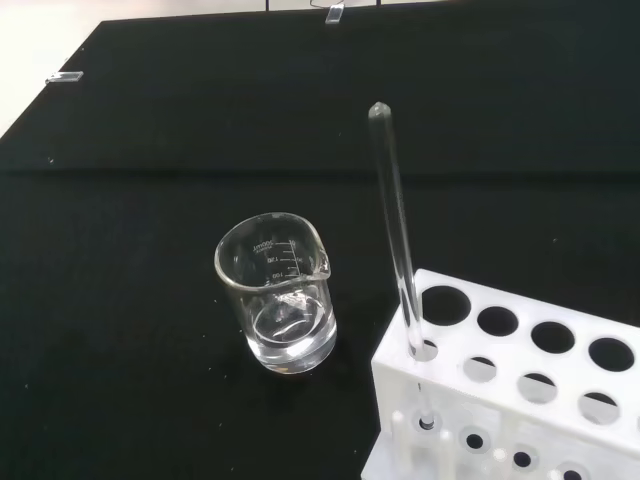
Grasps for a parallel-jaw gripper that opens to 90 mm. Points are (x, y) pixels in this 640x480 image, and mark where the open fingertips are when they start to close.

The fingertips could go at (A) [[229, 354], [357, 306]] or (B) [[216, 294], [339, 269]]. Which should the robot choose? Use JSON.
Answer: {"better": "B", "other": "slips"}

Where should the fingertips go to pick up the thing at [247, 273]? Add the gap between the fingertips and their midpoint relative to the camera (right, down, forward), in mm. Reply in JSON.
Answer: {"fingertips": [[210, 300], [341, 260]], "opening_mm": 89, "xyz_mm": [-30, 26, 401]}

